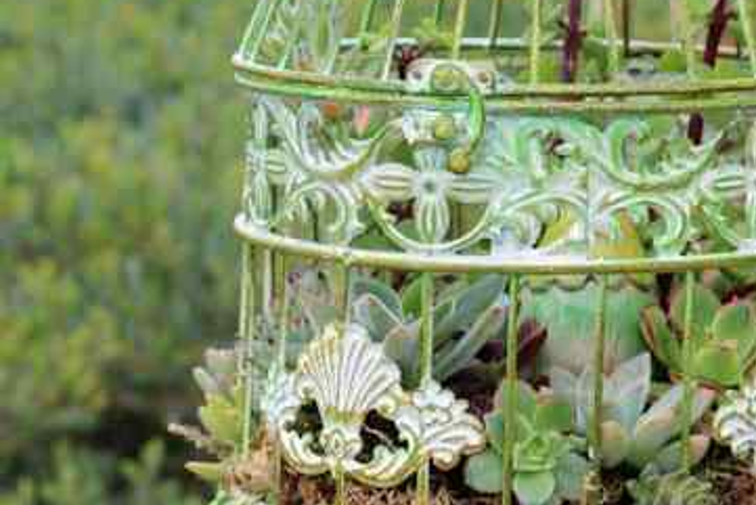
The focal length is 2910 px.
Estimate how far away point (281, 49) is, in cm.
126.9
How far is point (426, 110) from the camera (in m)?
1.174
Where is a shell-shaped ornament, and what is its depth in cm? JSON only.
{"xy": [348, 407], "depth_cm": 120.8}
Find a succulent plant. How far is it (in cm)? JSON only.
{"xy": [635, 415], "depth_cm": 120.4}
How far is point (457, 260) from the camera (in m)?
1.177
